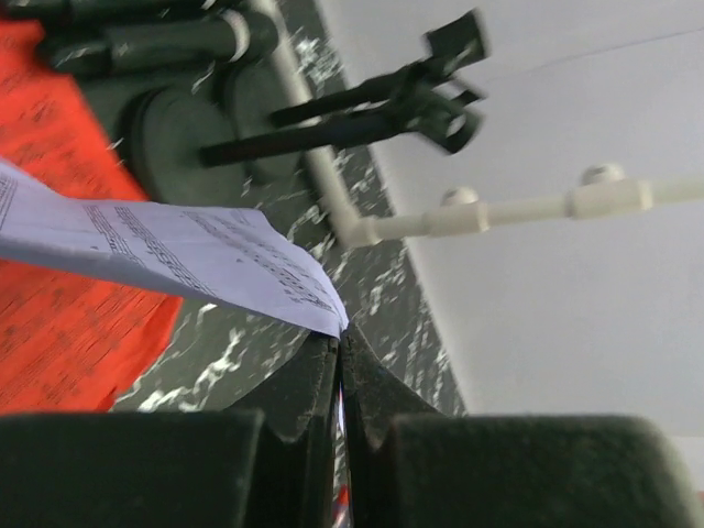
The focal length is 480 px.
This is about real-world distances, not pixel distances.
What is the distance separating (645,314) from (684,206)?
21.5cm

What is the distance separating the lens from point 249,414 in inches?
1.37

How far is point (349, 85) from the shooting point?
682 mm

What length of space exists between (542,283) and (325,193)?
1.579ft

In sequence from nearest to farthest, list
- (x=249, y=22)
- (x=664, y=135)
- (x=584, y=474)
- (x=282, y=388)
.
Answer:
(x=584, y=474)
(x=282, y=388)
(x=249, y=22)
(x=664, y=135)

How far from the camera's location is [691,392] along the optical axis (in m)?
0.90

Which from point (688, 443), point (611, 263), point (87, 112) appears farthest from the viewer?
point (688, 443)

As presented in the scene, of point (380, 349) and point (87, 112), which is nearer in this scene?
point (87, 112)

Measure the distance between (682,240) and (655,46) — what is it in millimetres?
302

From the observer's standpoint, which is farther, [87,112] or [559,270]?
[559,270]

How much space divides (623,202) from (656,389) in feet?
2.14

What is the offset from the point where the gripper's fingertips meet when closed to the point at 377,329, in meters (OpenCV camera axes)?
(0.040, 0.072, 0.514)

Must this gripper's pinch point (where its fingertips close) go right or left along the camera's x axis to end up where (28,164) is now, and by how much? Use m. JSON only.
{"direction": "left", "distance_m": 0.172}

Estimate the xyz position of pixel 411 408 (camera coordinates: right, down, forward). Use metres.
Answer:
(0.011, 0.026, 0.085)

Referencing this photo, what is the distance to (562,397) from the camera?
1.00 metres

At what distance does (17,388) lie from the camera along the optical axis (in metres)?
0.23

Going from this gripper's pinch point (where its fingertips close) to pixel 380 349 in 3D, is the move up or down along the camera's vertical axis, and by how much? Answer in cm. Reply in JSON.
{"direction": "down", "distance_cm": 10.0}

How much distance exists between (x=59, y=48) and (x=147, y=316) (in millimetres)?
164

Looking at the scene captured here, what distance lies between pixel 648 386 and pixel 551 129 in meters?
0.57

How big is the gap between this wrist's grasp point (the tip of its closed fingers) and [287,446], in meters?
0.11

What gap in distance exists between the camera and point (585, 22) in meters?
0.58

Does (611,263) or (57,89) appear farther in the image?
(611,263)

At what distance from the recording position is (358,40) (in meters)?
0.66

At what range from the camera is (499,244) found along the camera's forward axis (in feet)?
2.66

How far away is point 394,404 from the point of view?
83mm

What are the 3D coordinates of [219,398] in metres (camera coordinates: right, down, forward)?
(-0.103, 0.105, 0.368)

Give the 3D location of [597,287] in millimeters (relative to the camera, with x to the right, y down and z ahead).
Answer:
(422, 41, 816)
